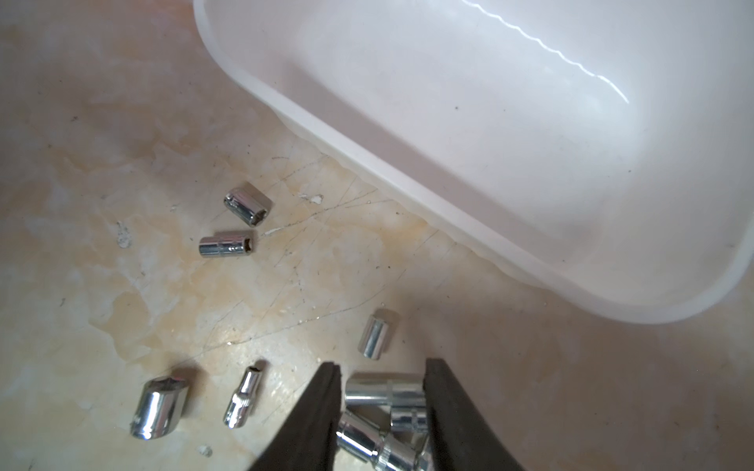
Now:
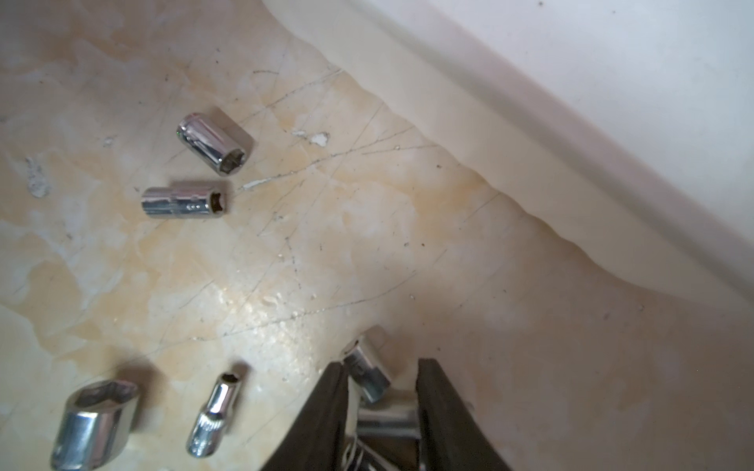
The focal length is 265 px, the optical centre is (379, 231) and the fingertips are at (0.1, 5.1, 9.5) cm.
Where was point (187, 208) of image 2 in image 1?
[229, 249]
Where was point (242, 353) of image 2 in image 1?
[263, 352]
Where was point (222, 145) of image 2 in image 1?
[252, 207]
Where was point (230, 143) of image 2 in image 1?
[257, 205]
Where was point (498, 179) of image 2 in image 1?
[434, 220]
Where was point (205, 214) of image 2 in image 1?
[240, 253]
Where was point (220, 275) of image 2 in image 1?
[247, 296]
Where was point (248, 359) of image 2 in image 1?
[267, 356]
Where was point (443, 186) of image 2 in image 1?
[401, 226]
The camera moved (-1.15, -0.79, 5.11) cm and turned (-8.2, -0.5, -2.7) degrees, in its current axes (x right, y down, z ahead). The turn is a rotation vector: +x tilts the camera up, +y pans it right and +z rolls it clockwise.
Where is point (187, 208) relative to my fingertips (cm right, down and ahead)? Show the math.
Same point in image 1: (229, 249)
Lens distortion: small
Without the rotation = (229, 249) rotated by (8.2, 0.5, 2.7) degrees = (232, 204)
Disparity in x = 232 - 187 = 45 px
Pixels from centre = 232 - 379 = -147 px
Depth = (focal length * move right - pixels from centre * move ahead) / disparity = (265 * (-1.15) - (-147) * 5.11) / 45 = (-304.75 - (-751.17)) / 45 = 446.42 / 45 = 9.9 cm
Right of the camera = (x - centre x) * depth / focal length = (187 - 379) * 9.9 / 265 = -7.2 cm
Down from the camera = (y - centre y) * depth / focal length = (208 - 231) * 9.9 / 265 = -0.9 cm
From the fingertips = (right, down, depth) - fingertips = (-7.2, -0.9, 9.9) - (0.1, 5.1, 9.5) = (-7.3, -6.0, 0.4) cm
Would closing now pinch that exact spot? no
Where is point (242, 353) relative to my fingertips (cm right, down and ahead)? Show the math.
Same point in image 1: (263, 352)
Lens distortion: small
Without the rotation = (263, 352) rotated by (8.2, 0.5, 2.7) degrees = (267, 303)
Disparity in y = 303 - 353 = -50 px
Pixels from centre = 303 - 231 = 72 px
Depth = (focal length * move down - pixels from centre * move ahead) / disparity = (265 * (-0.79) - 72 * 5.11) / (-50) = (-209.35 - 367.92) / (-50) = -577.27 / (-50) = 11.5 cm
Right of the camera ≈ -6.0 cm
Down from the camera ≈ 5.0 cm
From the fingertips = (right, down, depth) - fingertips = (-6.0, 5.0, 11.5) - (0.1, 5.1, 9.5) = (-6.1, -0.1, 2.0) cm
Would closing now pinch that exact spot? no
